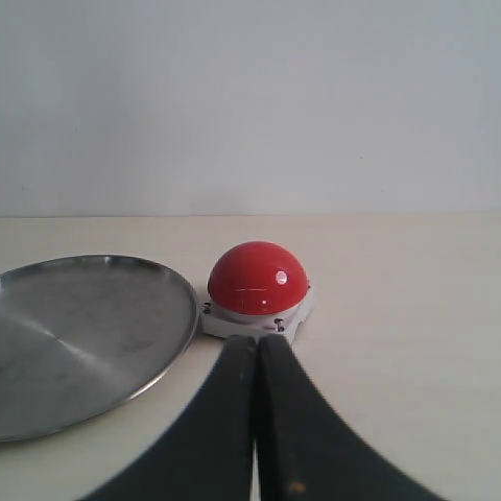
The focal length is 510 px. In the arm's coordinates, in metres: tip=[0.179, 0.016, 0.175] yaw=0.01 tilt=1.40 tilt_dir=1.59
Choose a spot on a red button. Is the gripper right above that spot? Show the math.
Red button: pixel (257, 279)
Where the gripper would land: below the picture
Offset right in the picture ≈ -0.003 m
Offset up in the picture ≈ 0.280 m
Picture right, in the arm's axes = (cos(yaw), sin(yaw)) = (cos(0.01), sin(0.01)) = (1.000, 0.010)
Picture up, in the arm's axes = (-sin(yaw), cos(yaw)) = (-0.010, 1.000)
Move = offset right * picture right + offset up * picture up = -0.003 * (1.000, 0.010) + 0.280 * (-0.010, 1.000) = (-0.006, 0.280) m
Goal = tip + move = (0.179, 0.016) + (-0.006, 0.280) = (0.173, 0.296) m
Length of the move = sqrt((-0.006)^2 + 0.280^2) = 0.280 m
Lined up (within 0.02 m)? 0.280 >= 0.02, so no
